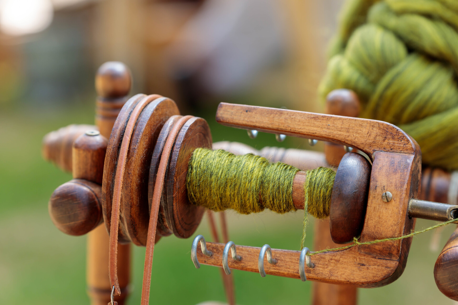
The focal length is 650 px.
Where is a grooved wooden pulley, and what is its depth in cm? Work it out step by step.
Pixel: (135, 166)
Opposite edges: (121, 241), (146, 97)
Apparent size = sqrt((146 - 121)^2 + (241 - 97)^2) = 146 px
Real size ≈ 8.8 cm
Depth = focal length * real size / apparent size = 650 * 8.8 / 146 = 39.2 cm
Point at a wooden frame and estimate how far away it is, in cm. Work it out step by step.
Pixel: (378, 212)
Opposite edges: (289, 110), (395, 278)
Apparent size = sqrt((395 - 289)^2 + (278 - 110)^2) = 199 px
Real size ≈ 11.3 cm
Depth = focal length * real size / apparent size = 650 * 11.3 / 199 = 36.9 cm
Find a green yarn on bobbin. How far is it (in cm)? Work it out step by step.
Pixel: (254, 185)
Opposite edges: (187, 174), (330, 196)
Apparent size = sqrt((330 - 187)^2 + (196 - 174)^2) = 145 px
Real size ≈ 9.0 cm
Depth = focal length * real size / apparent size = 650 * 9.0 / 145 = 40.3 cm
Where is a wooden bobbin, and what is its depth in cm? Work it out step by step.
Pixel: (153, 171)
Opposite edges: (159, 234), (170, 117)
Apparent size = sqrt((170 - 159)^2 + (234 - 117)^2) = 118 px
Real size ≈ 7.1 cm
Depth = focal length * real size / apparent size = 650 * 7.1 / 118 = 39.1 cm
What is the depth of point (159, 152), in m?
0.388
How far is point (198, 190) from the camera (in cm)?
40.4
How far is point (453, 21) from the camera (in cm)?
48.0
